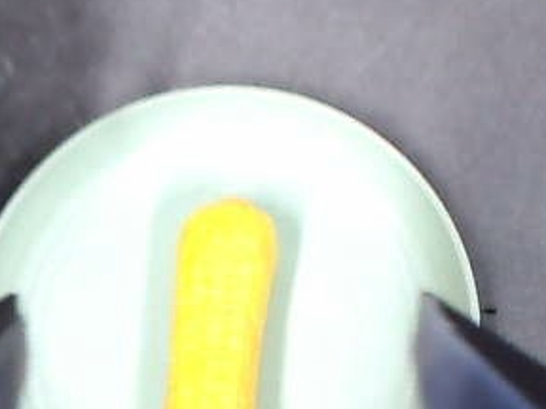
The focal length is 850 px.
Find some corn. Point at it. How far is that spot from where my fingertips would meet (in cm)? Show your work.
Where the fingertips would meet: at (221, 315), depth ≈ 13.4 cm
Corn: at (230, 243), depth ≈ 32.7 cm
Forward = object depth − fingertip depth = 32.7 − 13.4 = 19.3 cm
Right of the fingertips ≈ 0.3 cm
Down from the fingertips ≈ 1.0 cm
Total distance = √(forward² + right² + down²) = √(19.3² + 0.3² + 1.0²) = 19.3 cm
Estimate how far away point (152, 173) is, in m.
0.38
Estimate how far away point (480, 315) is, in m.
0.35
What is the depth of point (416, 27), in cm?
40.6
